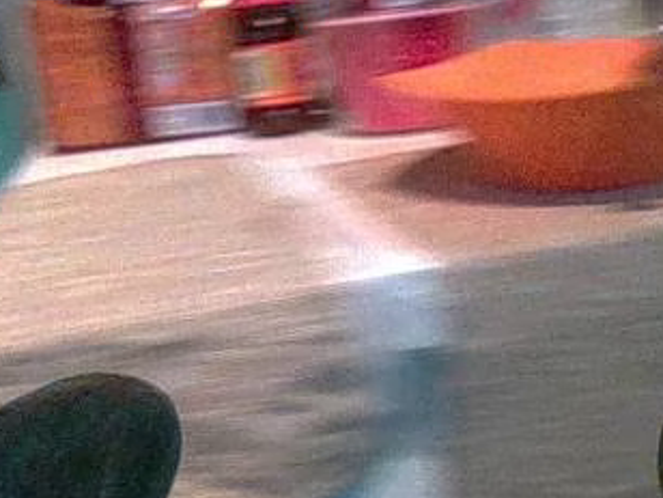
Assess if the point at (x=95, y=481) is at a larger distance from the camera than the point at (x=231, y=384).
(a) Yes
(b) No
b
Seen from the camera, which is farther off, the point at (x=349, y=249) or the point at (x=108, y=240)?
(a) the point at (x=108, y=240)
(b) the point at (x=349, y=249)
a
Give me the depth of the point at (x=194, y=337).
(a) 3.8 in
(b) 7.1 in
(c) 13.2 in
c
Out of the point at (x=420, y=481) and the point at (x=364, y=197), which is closer in?
(a) the point at (x=364, y=197)
(b) the point at (x=420, y=481)
b
